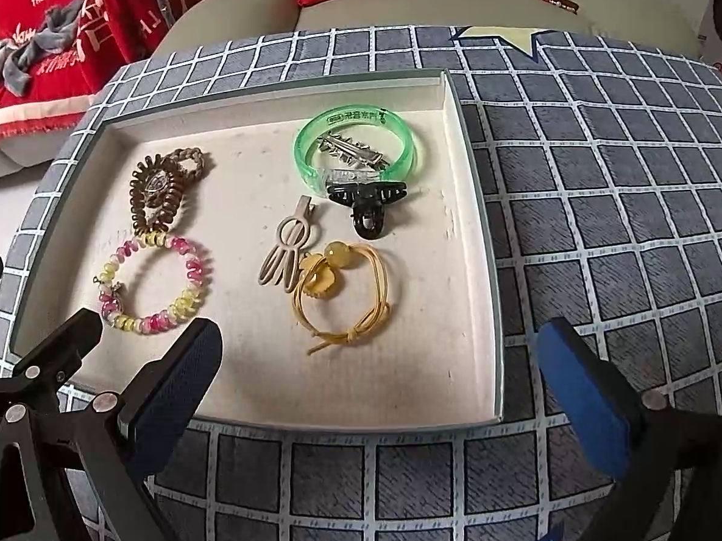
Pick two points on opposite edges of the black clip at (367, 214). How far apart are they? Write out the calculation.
Physical size ≈ 3.0 cm
Opposite edges: (366, 183), (369, 239)
Size in pixels = sqrt((369 - 366)^2 + (239 - 183)^2) = 56 px
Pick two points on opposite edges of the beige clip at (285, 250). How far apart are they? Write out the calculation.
Physical size ≈ 5.1 cm
Opposite edges: (276, 283), (302, 196)
Size in pixels = sqrt((302 - 276)^2 + (283 - 196)^2) = 91 px
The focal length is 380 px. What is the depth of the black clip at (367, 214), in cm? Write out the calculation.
Depth = focal length * physical size / size in pixels = 380 * 3.0 / 56 = 20.4 cm
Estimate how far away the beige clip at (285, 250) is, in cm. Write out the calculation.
Depth = focal length * physical size / size in pixels = 380 * 5.1 / 91 = 21.3 cm
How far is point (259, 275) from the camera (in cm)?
19.4
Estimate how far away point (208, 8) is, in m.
0.569
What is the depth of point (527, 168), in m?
0.225
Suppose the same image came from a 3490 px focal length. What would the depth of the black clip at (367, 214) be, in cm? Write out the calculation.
Depth = focal length * physical size / size in pixels = 3490 * 3.0 / 56 = 187.0 cm
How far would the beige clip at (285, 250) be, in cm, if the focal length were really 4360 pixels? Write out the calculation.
Depth = focal length * physical size / size in pixels = 4360 * 5.1 / 91 = 244.4 cm
